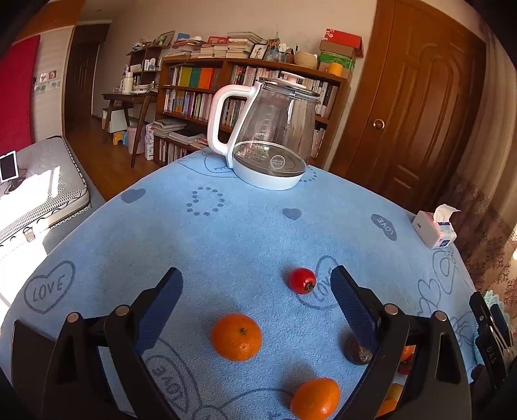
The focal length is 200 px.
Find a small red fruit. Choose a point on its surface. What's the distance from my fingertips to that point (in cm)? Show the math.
Where the fingertips would meet: pixel (256, 265), depth ≈ 13.1 cm
Small red fruit: pixel (302, 280), depth ≈ 19.2 cm
Ahead = object depth - fingertip depth = 19.2 - 13.1 = 6.1 cm
Right of the fingertips ≈ 4.7 cm
Down from the fingertips ≈ 3.4 cm
Total distance = sqrt(ahead^2 + right^2 + down^2) = sqrt(6.1^2 + 4.7^2 + 3.4^2) = 8.4 cm
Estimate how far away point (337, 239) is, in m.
0.282
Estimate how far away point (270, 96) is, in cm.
28.6
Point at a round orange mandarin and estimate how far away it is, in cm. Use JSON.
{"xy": [236, 337], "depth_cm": 12.3}
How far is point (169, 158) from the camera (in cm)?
180.1
